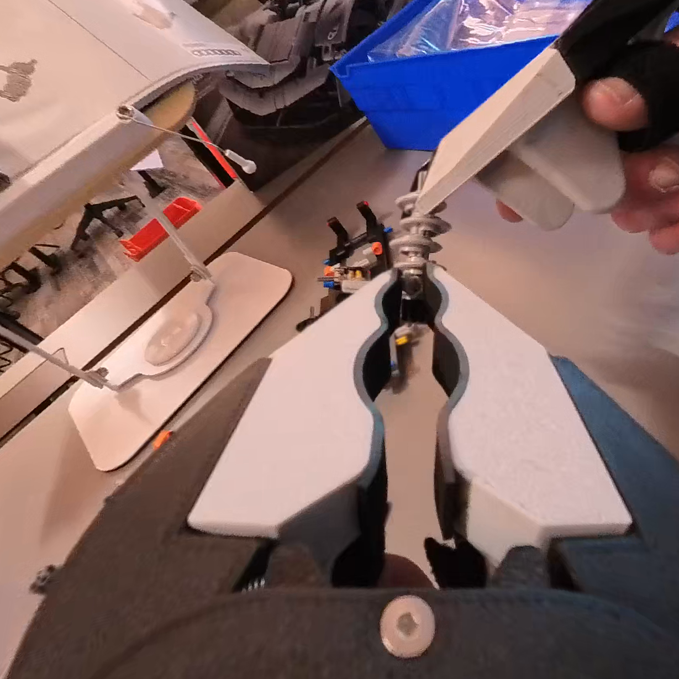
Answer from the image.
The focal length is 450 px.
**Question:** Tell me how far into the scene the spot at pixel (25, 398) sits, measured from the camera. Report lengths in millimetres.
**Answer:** Depth: 574mm.

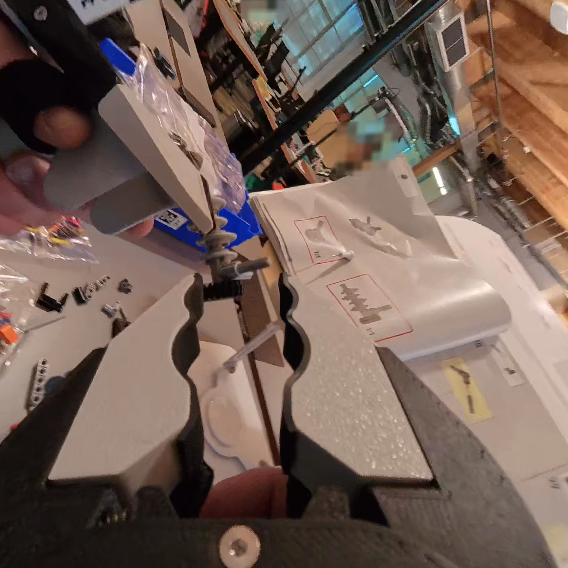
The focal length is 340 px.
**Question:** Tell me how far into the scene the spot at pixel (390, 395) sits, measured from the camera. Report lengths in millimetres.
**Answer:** Depth: 81mm.

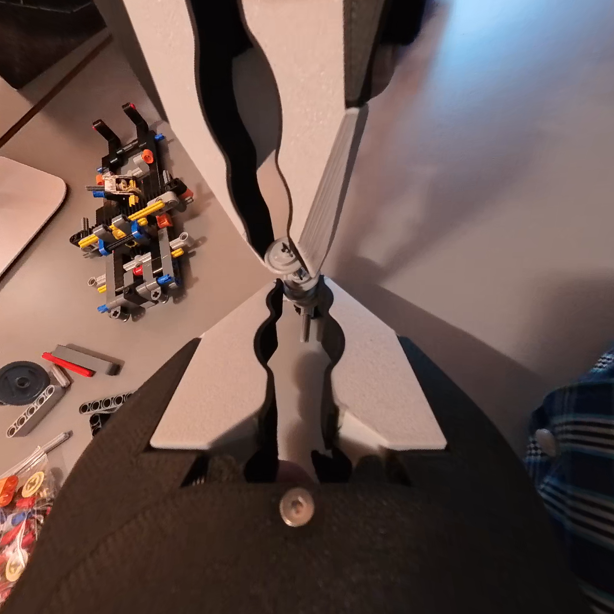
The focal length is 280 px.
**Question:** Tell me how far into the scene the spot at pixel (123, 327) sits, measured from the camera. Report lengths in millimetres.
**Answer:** Depth: 195mm.

